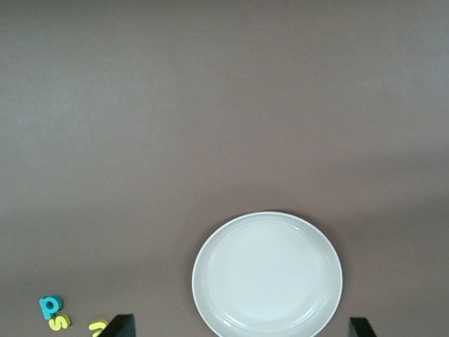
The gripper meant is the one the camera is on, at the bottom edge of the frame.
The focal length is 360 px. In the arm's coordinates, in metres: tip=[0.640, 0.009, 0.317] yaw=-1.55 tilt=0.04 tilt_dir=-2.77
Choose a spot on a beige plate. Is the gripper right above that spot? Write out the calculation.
Beige plate: at (267, 281)
Spot straight below the gripper: (254, 200)
Gap right in the picture ≈ 0.015 m
Gap up in the picture ≈ -0.112 m
Picture right, in the arm's axes = (cos(yaw), sin(yaw)) = (cos(-1.55), sin(-1.55)) = (0.021, -1.000)
Picture up, in the arm's axes = (-sin(yaw), cos(yaw)) = (1.000, 0.021)
Move = gap right · picture right + gap up · picture up = 0.015 · (0.021, -1.000) + (-0.112) · (1.000, 0.021) = (-0.112, -0.017) m
New position = tip + move = (0.640, 0.009) + (-0.112, -0.017) = (0.528, -0.008) m
Distance to move = √((-0.112)² + (-0.017)²) = 0.113 m
Lined up (within 0.02 m)? 0.113 ≥ 0.02, so no
